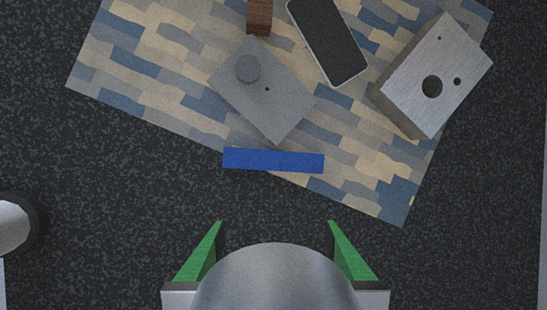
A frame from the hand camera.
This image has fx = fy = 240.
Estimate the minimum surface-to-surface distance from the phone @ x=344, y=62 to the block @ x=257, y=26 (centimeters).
2.4
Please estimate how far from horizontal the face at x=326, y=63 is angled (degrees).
0
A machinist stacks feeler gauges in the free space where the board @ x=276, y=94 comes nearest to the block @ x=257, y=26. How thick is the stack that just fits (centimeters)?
0.4
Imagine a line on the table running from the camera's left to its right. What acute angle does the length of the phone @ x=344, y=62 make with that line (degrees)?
58
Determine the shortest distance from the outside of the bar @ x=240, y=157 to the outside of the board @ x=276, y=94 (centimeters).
0.6
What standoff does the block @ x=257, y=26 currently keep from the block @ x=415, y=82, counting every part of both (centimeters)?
18.0
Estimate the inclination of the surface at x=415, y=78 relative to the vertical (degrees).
90
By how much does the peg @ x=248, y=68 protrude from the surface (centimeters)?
2.0
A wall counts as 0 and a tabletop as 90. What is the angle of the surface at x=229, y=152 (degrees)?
90
